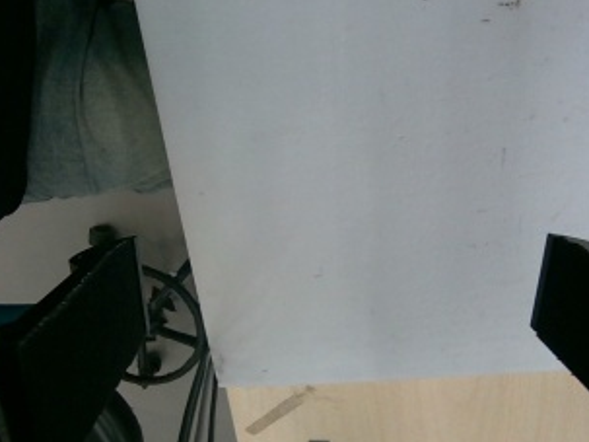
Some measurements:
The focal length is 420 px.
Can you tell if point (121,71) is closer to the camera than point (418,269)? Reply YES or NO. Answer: NO
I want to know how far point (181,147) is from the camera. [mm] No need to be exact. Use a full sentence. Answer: Point (181,147) is at a depth of 303 mm.
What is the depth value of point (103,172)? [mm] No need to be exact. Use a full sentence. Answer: Along the camera's viewing axis, point (103,172) is 418 mm out.
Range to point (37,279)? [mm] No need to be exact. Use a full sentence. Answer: In this image, the depth of point (37,279) is roughly 1178 mm.
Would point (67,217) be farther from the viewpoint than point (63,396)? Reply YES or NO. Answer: YES
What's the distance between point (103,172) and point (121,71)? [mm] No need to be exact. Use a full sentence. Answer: Going straight from point (103,172) to point (121,71) covers 99 mm.
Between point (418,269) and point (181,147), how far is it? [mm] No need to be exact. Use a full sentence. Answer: The vector from point (181,147) to point (418,269) has a length of 197 mm.
